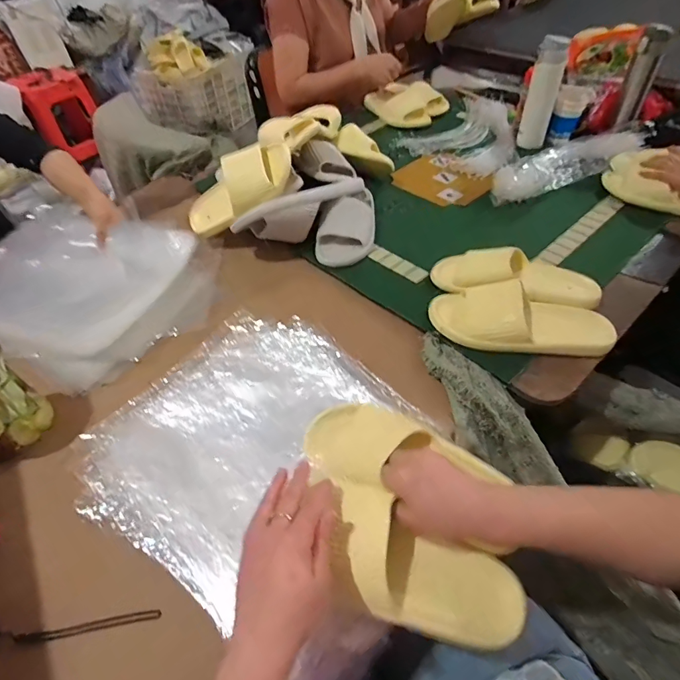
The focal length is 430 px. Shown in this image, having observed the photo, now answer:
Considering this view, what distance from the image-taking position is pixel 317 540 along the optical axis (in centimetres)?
35.3

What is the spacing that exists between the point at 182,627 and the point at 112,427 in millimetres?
267

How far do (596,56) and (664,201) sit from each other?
532mm

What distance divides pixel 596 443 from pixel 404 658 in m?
0.553

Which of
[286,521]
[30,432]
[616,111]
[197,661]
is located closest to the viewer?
[286,521]

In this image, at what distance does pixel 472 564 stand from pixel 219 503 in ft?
0.943

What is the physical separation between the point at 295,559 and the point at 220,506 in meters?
0.197

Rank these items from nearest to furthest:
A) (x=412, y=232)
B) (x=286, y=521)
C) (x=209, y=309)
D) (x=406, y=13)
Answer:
(x=286, y=521) < (x=209, y=309) < (x=412, y=232) < (x=406, y=13)

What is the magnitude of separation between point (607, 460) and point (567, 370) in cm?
28.3

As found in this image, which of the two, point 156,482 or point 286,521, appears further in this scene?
point 156,482

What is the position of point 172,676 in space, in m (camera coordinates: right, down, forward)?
(-0.195, 0.392, 0.486)

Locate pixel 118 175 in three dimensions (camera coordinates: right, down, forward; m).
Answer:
(-0.597, -0.444, 1.159)

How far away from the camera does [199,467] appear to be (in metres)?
0.532

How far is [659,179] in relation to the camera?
2.808ft

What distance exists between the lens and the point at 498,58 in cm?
131.5

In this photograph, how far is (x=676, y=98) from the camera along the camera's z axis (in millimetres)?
1046

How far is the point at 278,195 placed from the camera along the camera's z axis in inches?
30.99

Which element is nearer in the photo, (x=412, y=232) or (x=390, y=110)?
(x=412, y=232)

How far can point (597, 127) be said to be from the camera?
45.37 inches

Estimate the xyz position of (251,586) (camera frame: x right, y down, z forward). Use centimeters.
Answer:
(-6.9, 19.3, 33.0)

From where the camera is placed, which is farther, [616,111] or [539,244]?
[616,111]

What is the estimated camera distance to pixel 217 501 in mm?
504

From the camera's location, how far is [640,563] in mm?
356
